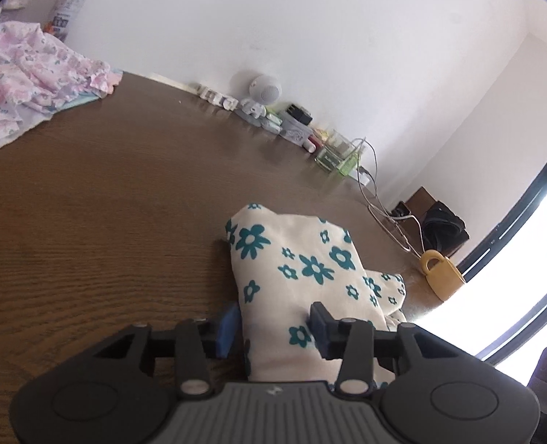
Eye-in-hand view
Is the yellow mug at 441,272 in front of the brown wooden table at 112,217, as seen from the camera? True or false?

False.

Which is more close to camera, point 213,78 or point 349,230?

point 349,230

Estimate the true distance between point 491,314 and the brown wooden table at 112,217. Answer in cm. Number only.

187.5

Quick check: how far is the yellow mug at 441,272 from point 213,78, in cm? Number only.

75.0

what depth is point 205,218 at
Answer in cm. Number only.

24.7

Estimate the distance from the camera to point 479,339. Answer in cm. Number only.

121.8

